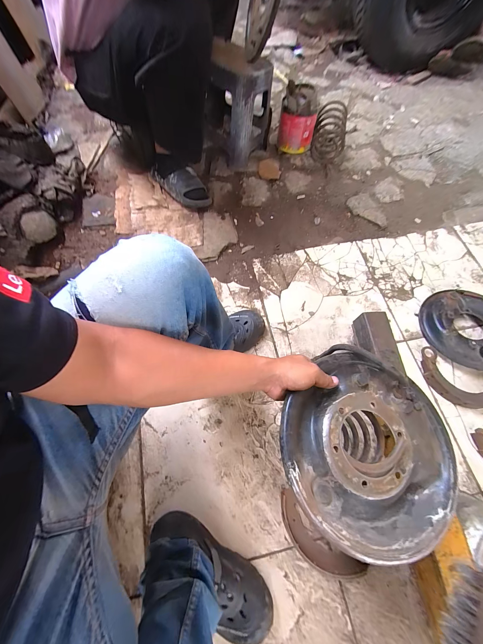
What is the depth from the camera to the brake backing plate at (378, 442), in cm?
36.5
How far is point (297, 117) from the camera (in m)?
0.98
